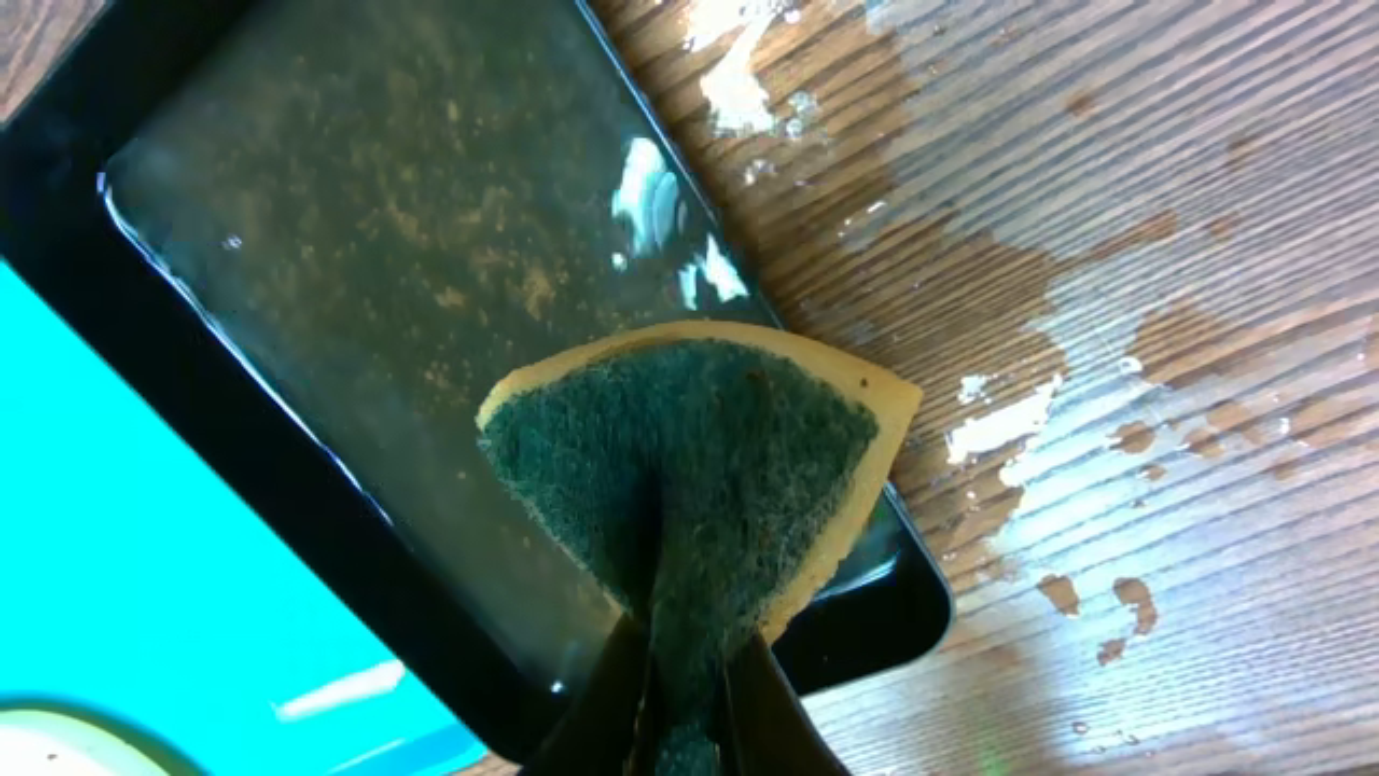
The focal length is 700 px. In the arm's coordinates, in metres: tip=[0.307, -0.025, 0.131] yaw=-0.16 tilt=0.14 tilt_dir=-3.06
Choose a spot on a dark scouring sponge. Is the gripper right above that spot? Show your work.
Dark scouring sponge: at (705, 427)
Going straight down, the gripper lands at: (745, 304)
Offset right in the image ~ 0.002 m
Offset up in the image ~ 0.032 m (measured in the arm's xy plane; from this camera angle, the point appears below the landing spot)
Image right, in the arm's axes = (cos(yaw), sin(yaw)) = (cos(-0.16), sin(-0.16)) = (0.987, -0.159)
Image up, in the arm's axes = (-sin(yaw), cos(yaw)) = (0.159, 0.987)
Move = offset right * image right + offset up * image up = 0.002 * (0.987, -0.159) + 0.032 * (0.159, 0.987) = (0.007, 0.031) m
New position = tip + move = (0.307, -0.025) + (0.007, 0.031) = (0.314, 0.006) m
Length of the move = sqrt(0.007**2 + 0.031**2) = 0.032 m
Lined up (within 0.02 m)? 0.032 >= 0.02, so no
